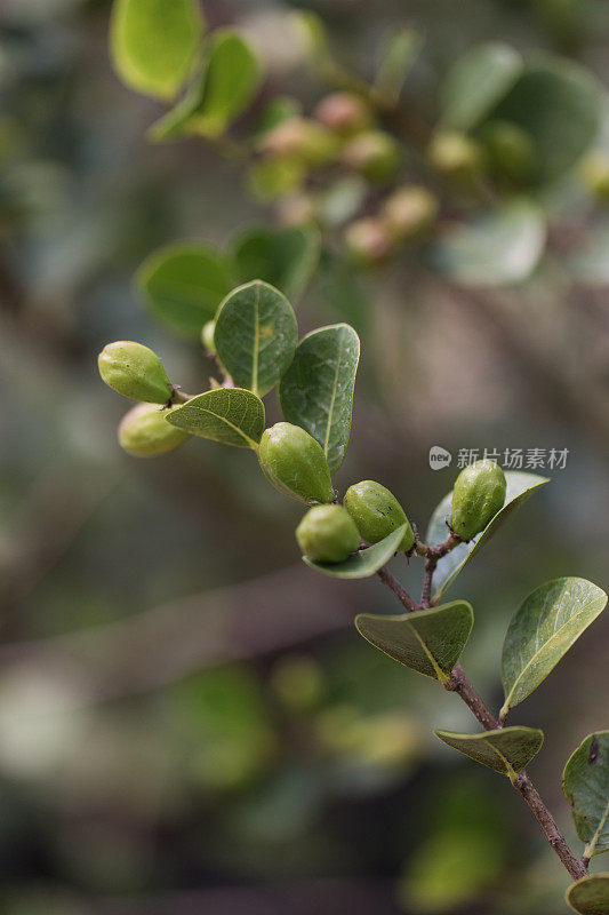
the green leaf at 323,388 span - 1 in
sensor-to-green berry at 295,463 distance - 8 in
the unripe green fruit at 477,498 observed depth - 9 in
